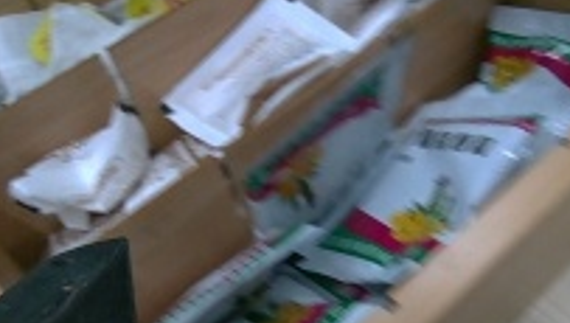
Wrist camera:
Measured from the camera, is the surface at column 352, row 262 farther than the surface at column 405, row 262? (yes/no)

Yes

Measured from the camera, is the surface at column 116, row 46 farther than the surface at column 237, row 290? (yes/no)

Yes

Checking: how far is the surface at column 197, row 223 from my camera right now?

About 19.0 cm

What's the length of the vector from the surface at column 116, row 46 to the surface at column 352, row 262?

About 11.3 cm

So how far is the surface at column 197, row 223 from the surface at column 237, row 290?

About 2.5 cm

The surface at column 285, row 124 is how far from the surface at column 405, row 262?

About 5.3 cm

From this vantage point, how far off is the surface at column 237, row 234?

About 20.3 cm

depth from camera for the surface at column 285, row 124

About 18.2 cm

